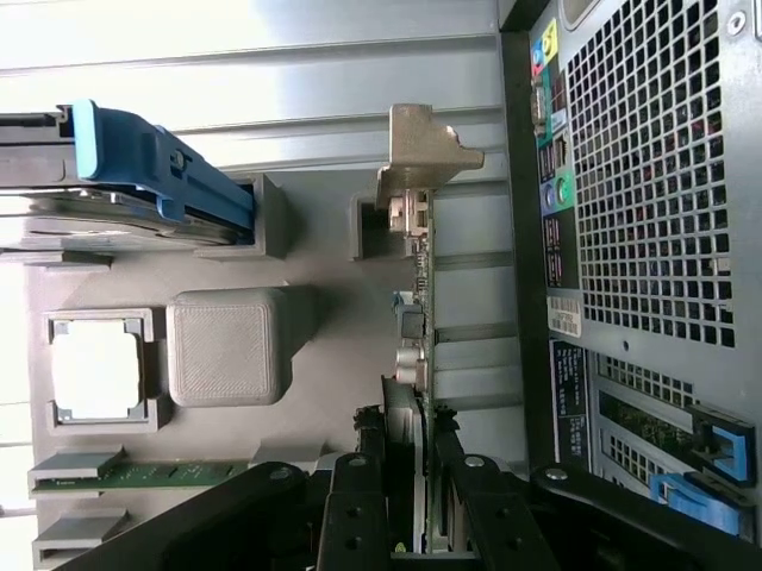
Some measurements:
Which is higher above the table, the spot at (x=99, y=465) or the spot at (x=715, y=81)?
the spot at (x=715, y=81)

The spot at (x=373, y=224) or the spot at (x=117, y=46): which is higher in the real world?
the spot at (x=373, y=224)

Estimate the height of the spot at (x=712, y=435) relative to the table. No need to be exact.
about 13 centimetres

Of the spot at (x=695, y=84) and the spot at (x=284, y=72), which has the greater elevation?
the spot at (x=695, y=84)

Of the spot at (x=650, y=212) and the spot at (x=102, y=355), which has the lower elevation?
the spot at (x=102, y=355)

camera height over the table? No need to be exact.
about 26 centimetres

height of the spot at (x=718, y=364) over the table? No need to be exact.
about 13 centimetres

